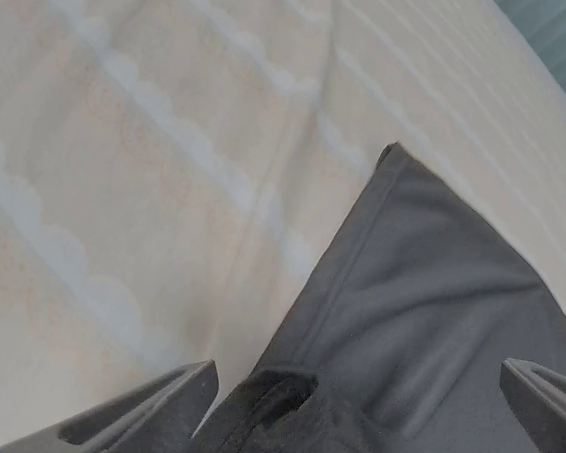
In this picture, how far from the camera is the spot at pixel (315, 50) in inches?
Answer: 8.2 inches
How much distance separates the camera from the spot at pixel (110, 304) in inches?
Answer: 4.6 inches
Straight-line distance, the spot at pixel (110, 304) to the spot at pixel (533, 96) in inches?
Answer: 29.1 inches
What distance separates the spot at pixel (516, 54) from the camera in inches?
Answer: 21.8 inches
At what distance from the camera does the spot at pixel (533, 96) appear in inches?
Answer: 18.5 inches
